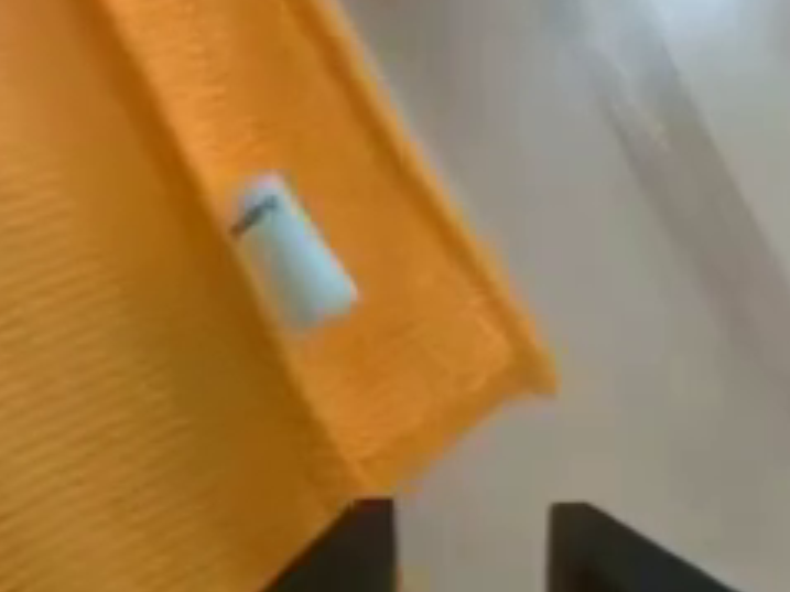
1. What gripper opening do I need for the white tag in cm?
1.0 cm.
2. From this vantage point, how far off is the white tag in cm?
13.5 cm.
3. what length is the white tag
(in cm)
2.0 cm.
